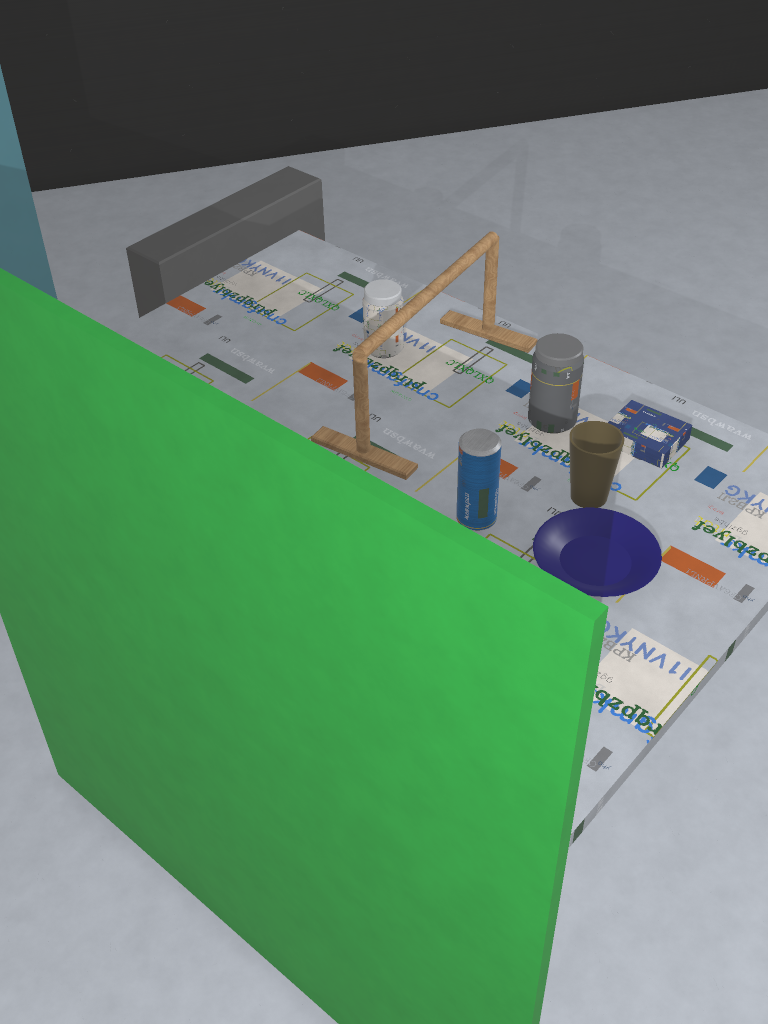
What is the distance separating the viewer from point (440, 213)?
3937mm

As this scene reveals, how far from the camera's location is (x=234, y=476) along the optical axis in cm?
115.7

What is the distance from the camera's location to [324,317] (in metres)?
1.877

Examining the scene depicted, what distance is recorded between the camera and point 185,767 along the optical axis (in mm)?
1734

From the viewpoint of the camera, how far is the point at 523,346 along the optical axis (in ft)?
5.864

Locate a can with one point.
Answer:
[478, 479]

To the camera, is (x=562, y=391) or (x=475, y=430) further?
(x=562, y=391)

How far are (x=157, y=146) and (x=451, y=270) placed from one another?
282.6cm

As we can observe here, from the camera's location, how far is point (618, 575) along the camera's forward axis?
1428 mm

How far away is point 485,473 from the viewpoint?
56.17 inches

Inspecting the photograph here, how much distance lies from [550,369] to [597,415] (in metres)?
0.145

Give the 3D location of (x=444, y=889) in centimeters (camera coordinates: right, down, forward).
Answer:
(7.1, 44.1, 134.3)

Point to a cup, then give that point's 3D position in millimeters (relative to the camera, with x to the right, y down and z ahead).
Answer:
[593, 467], at (267, -57, 1466)

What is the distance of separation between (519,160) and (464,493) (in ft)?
10.060

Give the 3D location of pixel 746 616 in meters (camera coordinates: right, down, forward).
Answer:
(0.435, 0.125, 1.379)

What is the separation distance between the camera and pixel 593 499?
1511 mm

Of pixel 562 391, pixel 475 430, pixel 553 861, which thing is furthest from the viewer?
pixel 562 391

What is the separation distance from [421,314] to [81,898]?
1205 mm

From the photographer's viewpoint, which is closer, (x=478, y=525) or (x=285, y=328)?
(x=478, y=525)
